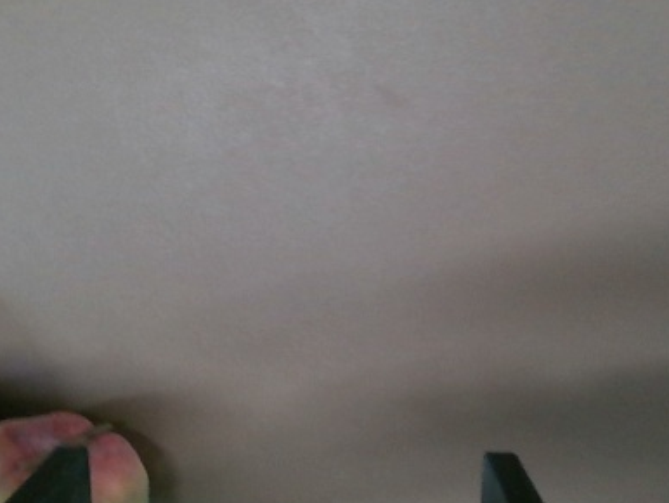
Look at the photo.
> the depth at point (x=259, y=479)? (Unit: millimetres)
About 302 mm.
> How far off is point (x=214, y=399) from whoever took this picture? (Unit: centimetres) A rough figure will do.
I'd say 30 cm.
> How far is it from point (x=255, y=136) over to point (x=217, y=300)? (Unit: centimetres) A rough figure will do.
That's roughly 7 cm.
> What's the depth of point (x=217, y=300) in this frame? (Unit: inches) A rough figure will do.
Its depth is about 12 in.
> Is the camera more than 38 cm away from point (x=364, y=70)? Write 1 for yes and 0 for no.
0
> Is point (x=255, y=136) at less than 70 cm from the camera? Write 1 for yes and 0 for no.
1
